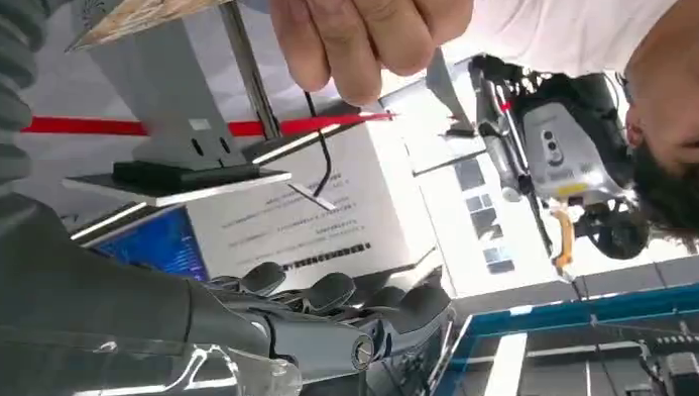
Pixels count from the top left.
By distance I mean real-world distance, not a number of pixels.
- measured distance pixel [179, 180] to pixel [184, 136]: 15.9 cm
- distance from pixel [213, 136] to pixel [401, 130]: 427.1 cm
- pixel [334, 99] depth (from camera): 455.1 cm
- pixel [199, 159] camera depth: 98.6 cm
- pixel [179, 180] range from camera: 87.1 cm
